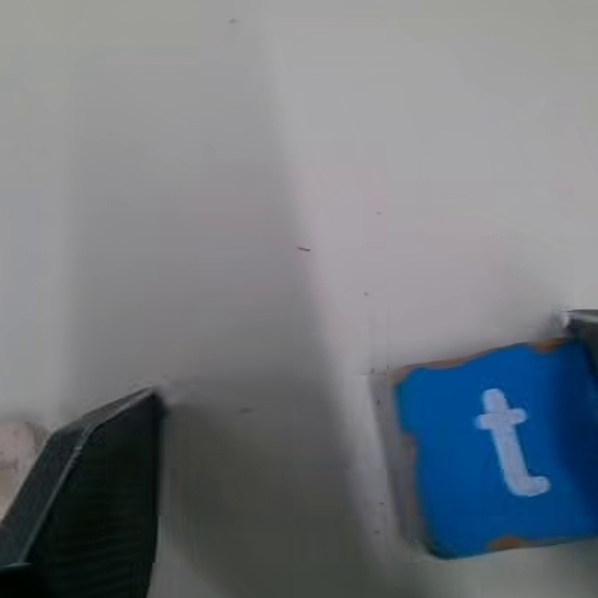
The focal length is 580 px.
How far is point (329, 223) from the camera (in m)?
0.115
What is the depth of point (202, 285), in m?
0.115
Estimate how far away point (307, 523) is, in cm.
9.8
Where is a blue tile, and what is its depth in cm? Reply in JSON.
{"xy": [516, 458], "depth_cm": 9.0}
